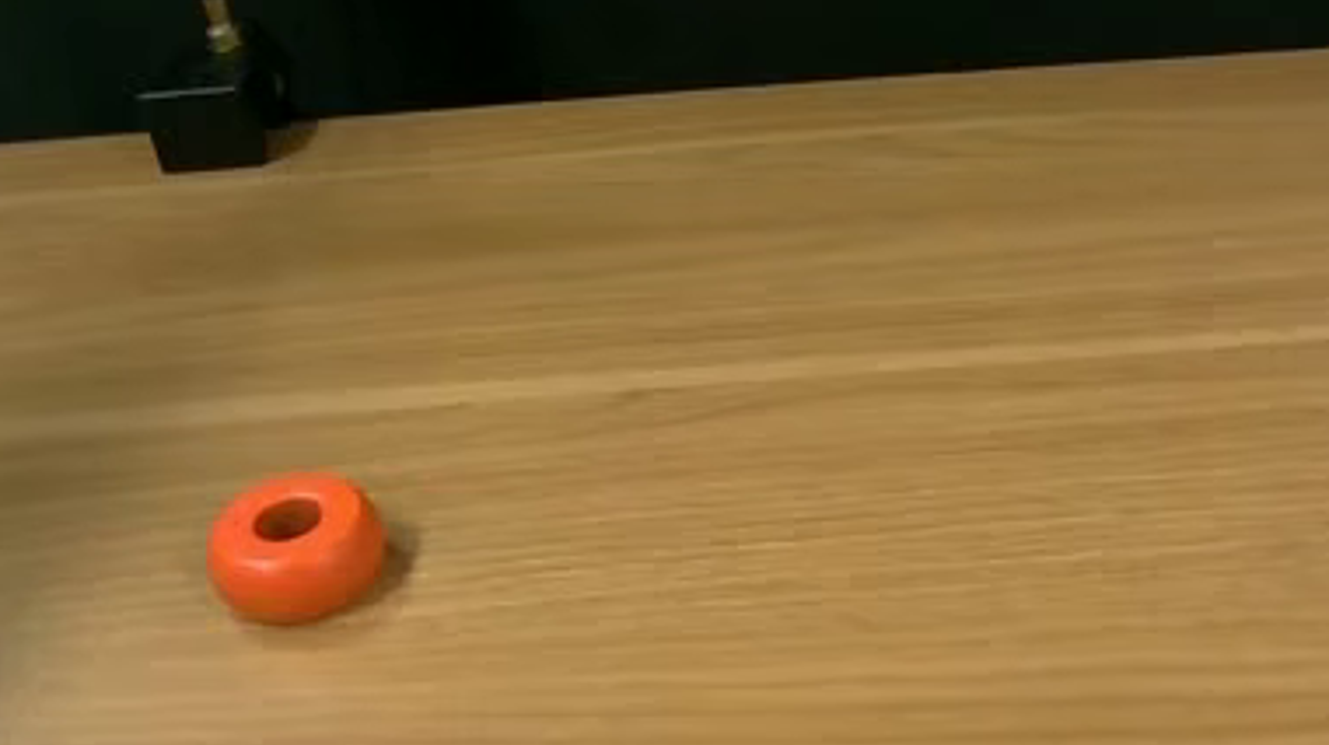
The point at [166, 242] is 0 in above the table.
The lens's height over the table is 9 in.
